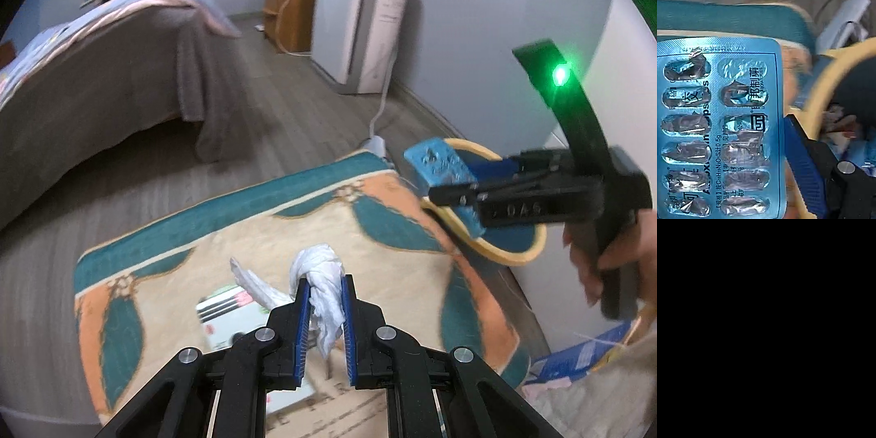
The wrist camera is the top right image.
- Give me the range from the camera to the power strip seen at (846, 17). Report lengths in centimetres. Round it. Answer in JSON.
- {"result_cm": 50}
- What's the length of the vector from the spot at (729, 88) to the power strip seen at (846, 17)? Report lengths in centimetres. Round it. Answer in JSON.
- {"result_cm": 47}
- Looking at this photo, what's the depth of the blue blister pack seen at (716, 142)? Report lengths in centimetres. Round it. Answer in JSON.
- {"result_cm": 11}
- How much distance lies between the spot at (750, 72) and the blue blister pack seen at (716, 142), point to point? Report lengths in centimetres. Round it. Answer in JSON.
- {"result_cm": 4}
- Identify whichever of the spot at (867, 134) and the spot at (706, 177) lies farther from the camera. Answer in JSON.
- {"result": "spot at (867, 134)"}
- From where this photo was taken, how far away is the spot at (750, 72)? Report lengths in centimetres. Round it. Answer in JSON.
- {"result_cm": 12}
